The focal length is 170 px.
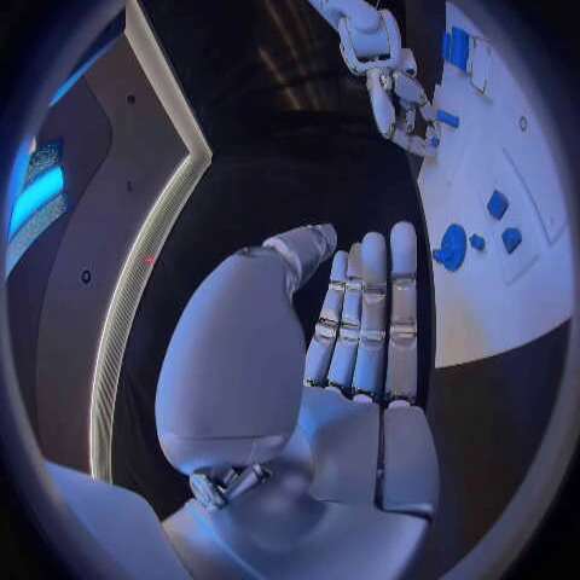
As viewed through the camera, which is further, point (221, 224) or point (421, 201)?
point (221, 224)

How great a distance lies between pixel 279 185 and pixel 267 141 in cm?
62.0

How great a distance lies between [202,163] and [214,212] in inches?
38.98

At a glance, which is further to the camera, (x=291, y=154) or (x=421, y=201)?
(x=291, y=154)

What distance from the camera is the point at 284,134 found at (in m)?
1.20

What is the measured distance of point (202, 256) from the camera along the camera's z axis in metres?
1.05

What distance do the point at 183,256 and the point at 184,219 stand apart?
17.87 inches

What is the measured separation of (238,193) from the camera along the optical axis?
3.749 feet

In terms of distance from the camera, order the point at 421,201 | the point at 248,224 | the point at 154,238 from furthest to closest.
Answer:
1. the point at 154,238
2. the point at 248,224
3. the point at 421,201

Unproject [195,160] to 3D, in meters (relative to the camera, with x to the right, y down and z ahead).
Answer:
(-1.167, -1.265, 1.550)

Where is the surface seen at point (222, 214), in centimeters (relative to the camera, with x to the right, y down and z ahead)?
(-51.4, -45.4, 112.5)

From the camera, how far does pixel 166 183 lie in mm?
1368

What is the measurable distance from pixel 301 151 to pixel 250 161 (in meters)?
0.48

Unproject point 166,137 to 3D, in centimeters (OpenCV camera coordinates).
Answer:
(-136.3, -133.5, 116.6)

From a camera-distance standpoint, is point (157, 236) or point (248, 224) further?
point (157, 236)

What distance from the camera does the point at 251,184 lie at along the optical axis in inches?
44.35

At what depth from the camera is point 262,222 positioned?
95.0cm

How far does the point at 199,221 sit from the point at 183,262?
32.2 centimetres

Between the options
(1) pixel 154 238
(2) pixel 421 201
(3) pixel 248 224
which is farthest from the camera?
(1) pixel 154 238

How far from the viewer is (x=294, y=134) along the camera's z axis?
45.61 inches

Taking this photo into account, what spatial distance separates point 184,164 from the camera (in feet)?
4.82

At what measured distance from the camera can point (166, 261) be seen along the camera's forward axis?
1213 millimetres

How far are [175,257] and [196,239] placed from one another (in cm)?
25.5
